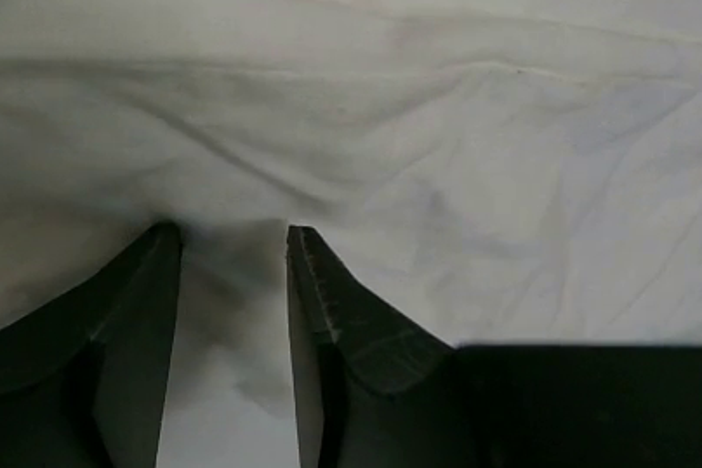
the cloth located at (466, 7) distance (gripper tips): 3.0 in.
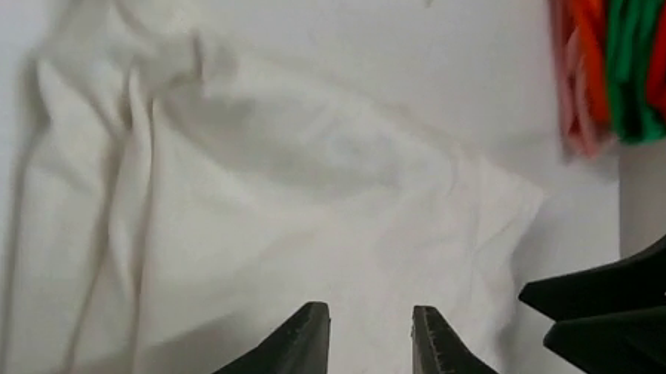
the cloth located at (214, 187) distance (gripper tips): 3.5 in.
